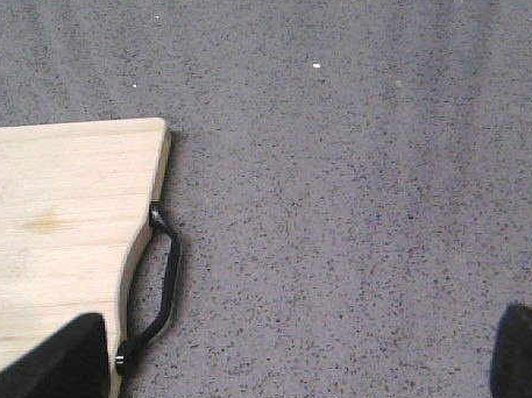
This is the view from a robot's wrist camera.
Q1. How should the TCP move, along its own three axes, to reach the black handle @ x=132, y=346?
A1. left: 3.6 inches, then down: 4.3 inches, then forward: 6.1 inches

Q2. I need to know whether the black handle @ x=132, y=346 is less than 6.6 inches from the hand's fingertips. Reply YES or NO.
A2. NO

